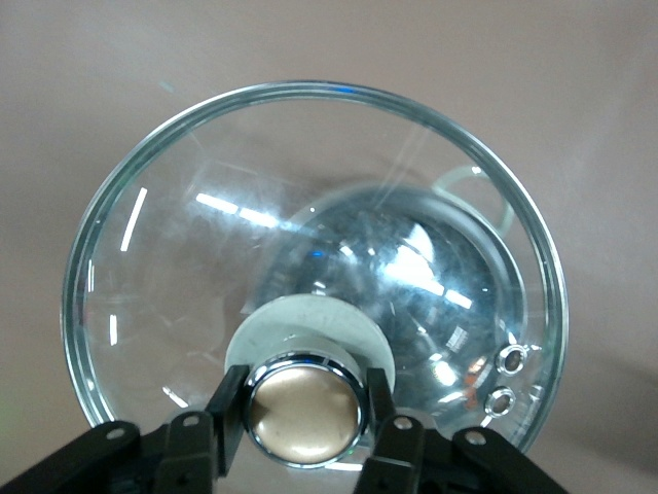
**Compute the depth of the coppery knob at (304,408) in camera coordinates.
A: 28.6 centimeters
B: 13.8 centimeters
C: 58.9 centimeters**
B

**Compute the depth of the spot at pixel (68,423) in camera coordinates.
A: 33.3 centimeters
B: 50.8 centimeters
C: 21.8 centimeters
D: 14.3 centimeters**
B

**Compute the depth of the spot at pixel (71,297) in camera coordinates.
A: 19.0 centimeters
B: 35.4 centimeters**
A

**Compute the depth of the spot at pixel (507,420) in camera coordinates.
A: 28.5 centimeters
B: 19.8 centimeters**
B

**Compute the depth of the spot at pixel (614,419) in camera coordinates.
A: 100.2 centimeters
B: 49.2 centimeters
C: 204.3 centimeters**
B

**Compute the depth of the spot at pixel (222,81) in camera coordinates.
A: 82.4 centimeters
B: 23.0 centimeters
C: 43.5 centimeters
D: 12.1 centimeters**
C

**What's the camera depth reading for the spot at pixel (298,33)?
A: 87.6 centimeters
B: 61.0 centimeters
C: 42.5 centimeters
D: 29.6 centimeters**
C

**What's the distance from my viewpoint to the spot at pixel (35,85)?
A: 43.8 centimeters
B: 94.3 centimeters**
A

